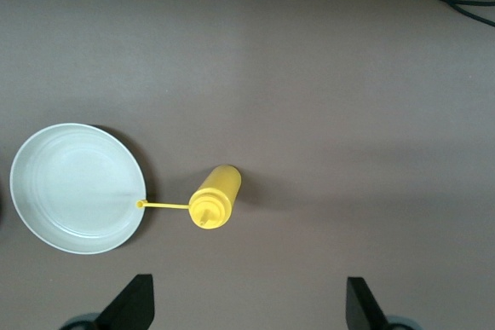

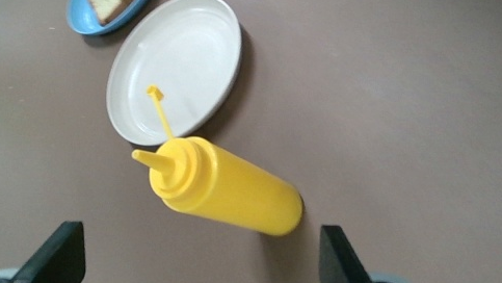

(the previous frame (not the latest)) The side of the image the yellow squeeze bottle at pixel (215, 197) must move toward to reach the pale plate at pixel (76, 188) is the left.
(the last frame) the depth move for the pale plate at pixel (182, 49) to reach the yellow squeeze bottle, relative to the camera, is closer
